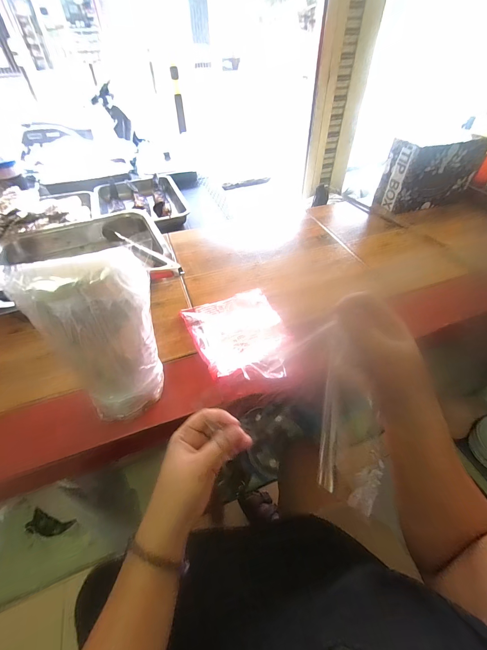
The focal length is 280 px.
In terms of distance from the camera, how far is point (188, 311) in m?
0.51

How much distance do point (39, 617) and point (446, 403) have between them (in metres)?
1.63

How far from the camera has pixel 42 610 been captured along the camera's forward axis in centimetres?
98.9

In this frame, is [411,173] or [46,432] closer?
[46,432]

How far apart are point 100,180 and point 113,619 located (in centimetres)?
134.4

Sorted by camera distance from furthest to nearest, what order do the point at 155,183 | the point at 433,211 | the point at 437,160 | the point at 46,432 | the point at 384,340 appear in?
the point at 155,183 > the point at 433,211 > the point at 437,160 > the point at 46,432 > the point at 384,340

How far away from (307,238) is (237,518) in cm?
98.0

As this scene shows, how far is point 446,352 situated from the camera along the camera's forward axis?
4.104ft

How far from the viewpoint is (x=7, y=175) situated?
1211mm

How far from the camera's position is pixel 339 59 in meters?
1.28

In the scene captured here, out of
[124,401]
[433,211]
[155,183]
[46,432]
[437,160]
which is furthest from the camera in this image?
[155,183]

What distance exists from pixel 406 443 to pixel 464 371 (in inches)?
49.32

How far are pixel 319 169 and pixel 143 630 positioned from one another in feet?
6.03

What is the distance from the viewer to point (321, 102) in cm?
136.3

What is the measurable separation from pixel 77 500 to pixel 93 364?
1.295 feet

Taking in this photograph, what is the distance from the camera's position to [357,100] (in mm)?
1419

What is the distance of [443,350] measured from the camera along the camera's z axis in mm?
1259

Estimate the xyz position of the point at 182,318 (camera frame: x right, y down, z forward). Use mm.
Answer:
(-110, -12, 501)

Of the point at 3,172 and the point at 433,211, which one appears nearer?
the point at 433,211

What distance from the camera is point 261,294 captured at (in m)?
0.55

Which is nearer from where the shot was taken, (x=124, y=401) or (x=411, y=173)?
(x=124, y=401)

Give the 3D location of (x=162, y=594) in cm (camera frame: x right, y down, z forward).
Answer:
(-7.3, 24.1, 26.0)

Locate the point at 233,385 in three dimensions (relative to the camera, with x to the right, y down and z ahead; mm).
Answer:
(-14, 84, 393)
